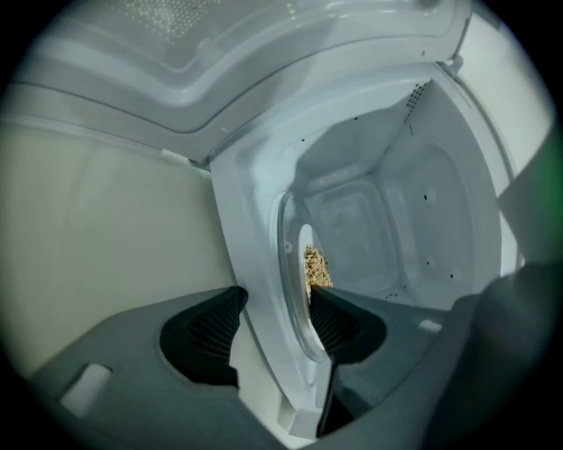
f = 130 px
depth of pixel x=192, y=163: 4.1 inches
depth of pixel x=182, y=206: 3.7 inches
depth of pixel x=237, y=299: 3.5 inches
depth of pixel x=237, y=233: 4.0 inches
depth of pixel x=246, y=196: 4.2 inches
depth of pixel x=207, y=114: 2.6 inches
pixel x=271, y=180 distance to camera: 5.9 inches
